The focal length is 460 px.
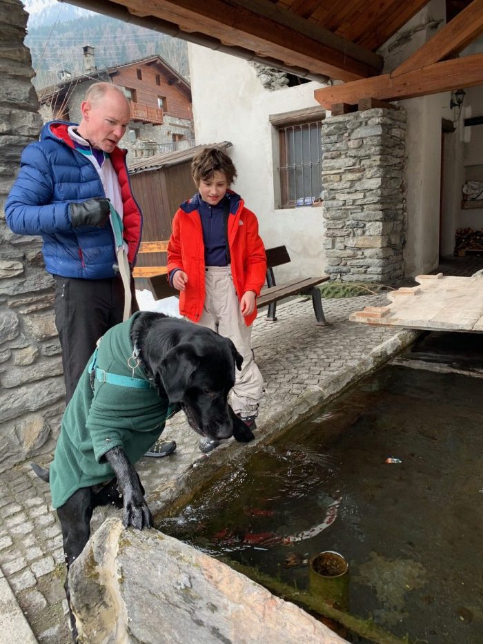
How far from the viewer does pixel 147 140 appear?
1948cm

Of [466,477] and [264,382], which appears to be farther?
[264,382]

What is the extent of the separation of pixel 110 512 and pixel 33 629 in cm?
61

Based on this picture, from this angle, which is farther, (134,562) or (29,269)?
(29,269)

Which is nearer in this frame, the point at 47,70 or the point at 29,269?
the point at 29,269

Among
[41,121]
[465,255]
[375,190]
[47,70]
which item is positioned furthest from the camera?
[47,70]

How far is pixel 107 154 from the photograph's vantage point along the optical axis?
242 cm

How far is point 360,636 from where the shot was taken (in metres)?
1.61

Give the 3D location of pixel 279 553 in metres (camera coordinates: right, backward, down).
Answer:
(0.17, -2.06, 1.04)

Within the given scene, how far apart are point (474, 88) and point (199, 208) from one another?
9.94m

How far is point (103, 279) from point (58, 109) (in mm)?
21980

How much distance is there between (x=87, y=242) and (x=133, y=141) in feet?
67.2

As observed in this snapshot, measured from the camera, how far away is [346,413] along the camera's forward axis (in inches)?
129

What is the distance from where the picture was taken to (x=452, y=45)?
5.89m

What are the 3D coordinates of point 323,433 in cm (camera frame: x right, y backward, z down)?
(55, -304, 74)

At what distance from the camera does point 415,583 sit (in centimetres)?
185

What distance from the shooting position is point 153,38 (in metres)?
46.8

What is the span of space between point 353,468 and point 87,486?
1.55 m

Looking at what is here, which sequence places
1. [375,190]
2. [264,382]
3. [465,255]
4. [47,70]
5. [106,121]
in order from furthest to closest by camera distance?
[47,70] > [465,255] > [375,190] > [264,382] > [106,121]

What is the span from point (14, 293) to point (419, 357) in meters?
3.45

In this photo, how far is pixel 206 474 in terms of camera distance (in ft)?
8.20

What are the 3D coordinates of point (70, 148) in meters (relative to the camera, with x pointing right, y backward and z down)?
(-0.84, -2.24, -0.85)

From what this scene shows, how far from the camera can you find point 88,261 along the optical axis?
2346 millimetres
